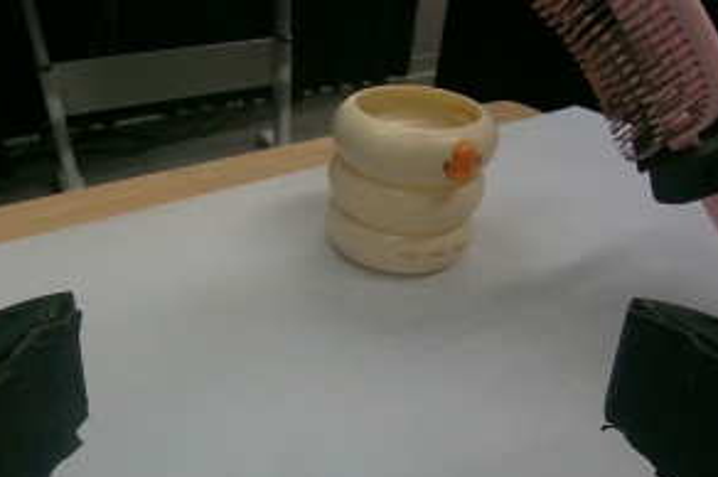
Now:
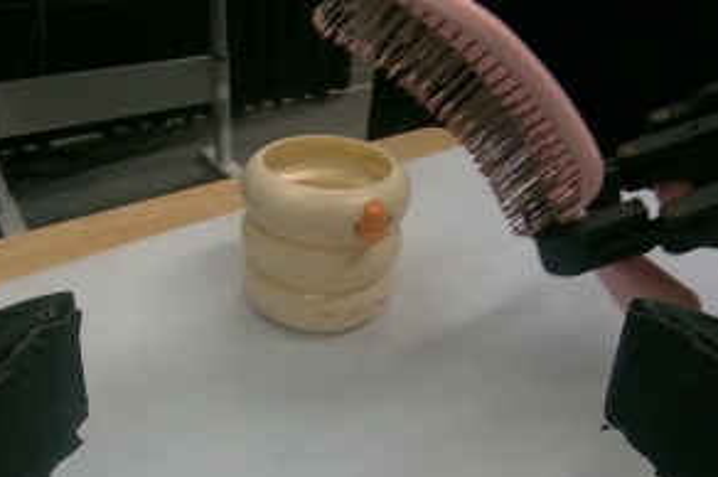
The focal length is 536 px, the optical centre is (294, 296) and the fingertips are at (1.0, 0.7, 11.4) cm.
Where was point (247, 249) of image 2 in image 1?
[332, 192]
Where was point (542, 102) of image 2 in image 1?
[678, 12]
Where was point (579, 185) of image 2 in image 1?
[704, 101]
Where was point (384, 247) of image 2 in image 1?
[469, 191]
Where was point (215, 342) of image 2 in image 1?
[298, 279]
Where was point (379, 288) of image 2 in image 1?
[460, 234]
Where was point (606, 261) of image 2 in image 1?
out of view
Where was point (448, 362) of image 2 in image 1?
[530, 306]
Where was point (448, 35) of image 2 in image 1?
out of view
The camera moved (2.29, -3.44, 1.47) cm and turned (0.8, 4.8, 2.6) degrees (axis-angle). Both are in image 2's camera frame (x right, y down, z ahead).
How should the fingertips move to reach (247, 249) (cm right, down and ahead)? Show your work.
Match in image 1: (332, 192)
Lens distortion: small
With the camera's turn undone = (332, 192) rotated by (-0.8, -4.8, -2.6) degrees = (282, 199)
Parallax in y = 199 - 249 = -50 px
Pixels from centre = 199 - 296 = -97 px
Depth = (focal length * move down - pixels from centre * move ahead) / parallax = (536 * (-3.44) - (-97) * 1.47) / (-50) = (-1843.84 - (-142.59)) / (-50) = -1701.25 / (-50) = 34.0 cm
Right of the camera = (x - centre x) * depth / focal length = (247 - 294) * 34.0 / 536 = -3.0 cm
Down from the camera = (y - centre y) * depth / focal length = (249 - 296) * 34.0 / 536 = -3.0 cm
Offset = (right, down, depth) - fingertips = (-3.0, -3.0, 34.0) - (1.0, 0.7, 11.4) = (-4.0, -3.7, 22.6) cm
Is that point where the fingertips would close? no
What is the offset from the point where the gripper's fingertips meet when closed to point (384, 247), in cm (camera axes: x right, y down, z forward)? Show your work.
Match in image 1: (469, 191)
Lens distortion: small
With the camera's turn undone = (469, 191) rotated by (-0.8, -4.8, -2.6) degrees = (416, 194)
Parallax in y = 194 - 247 = -53 px
Pixels from centre = 194 - 296 = -102 px
Depth = (focal length * move down - pixels from centre * move ahead) / parallax = (536 * (-3.44) - (-102) * 1.47) / (-53) = (-1843.84 - (-149.94)) / (-53) = -1693.9 / (-53) = 32.0 cm
Right of the camera = (x - centre x) * depth / focal length = (384 - 294) * 32.0 / 536 = 5.4 cm
Down from the camera = (y - centre y) * depth / focal length = (247 - 296) * 32.0 / 536 = -2.9 cm
Offset = (right, down, depth) - fingertips = (5.4, -2.9, 32.0) - (1.0, 0.7, 11.4) = (4.4, -3.6, 20.6) cm
Is that point where the fingertips would close? no
